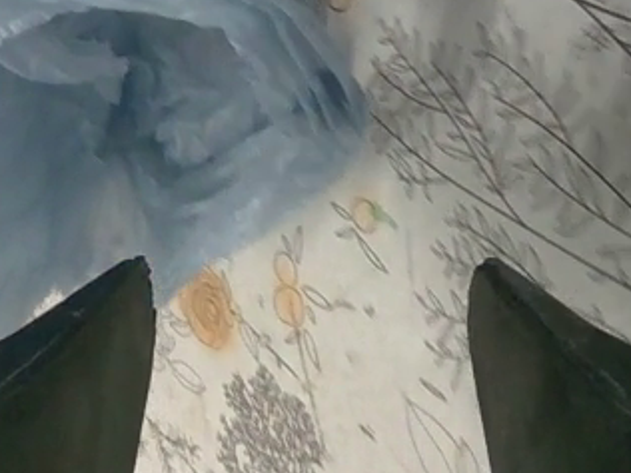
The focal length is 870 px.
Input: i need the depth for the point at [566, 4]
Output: About 15.2 cm
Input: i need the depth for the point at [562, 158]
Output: About 15.8 cm
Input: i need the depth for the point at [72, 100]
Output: About 18.6 cm
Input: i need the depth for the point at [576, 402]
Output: About 8.9 cm
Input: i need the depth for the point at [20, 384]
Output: About 9.1 cm
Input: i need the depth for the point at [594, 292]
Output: About 15.8 cm
